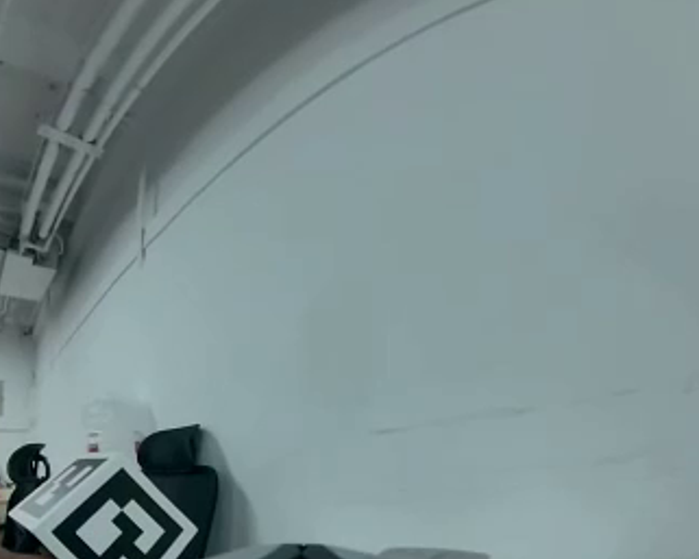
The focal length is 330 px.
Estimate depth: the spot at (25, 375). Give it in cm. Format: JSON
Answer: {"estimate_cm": 338}
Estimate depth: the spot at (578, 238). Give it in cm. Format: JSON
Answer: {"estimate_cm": 58}
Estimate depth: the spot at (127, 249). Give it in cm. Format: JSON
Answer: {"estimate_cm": 177}
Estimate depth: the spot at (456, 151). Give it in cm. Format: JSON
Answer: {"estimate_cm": 78}
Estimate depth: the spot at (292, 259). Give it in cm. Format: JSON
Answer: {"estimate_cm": 96}
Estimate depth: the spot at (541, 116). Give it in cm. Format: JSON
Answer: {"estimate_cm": 69}
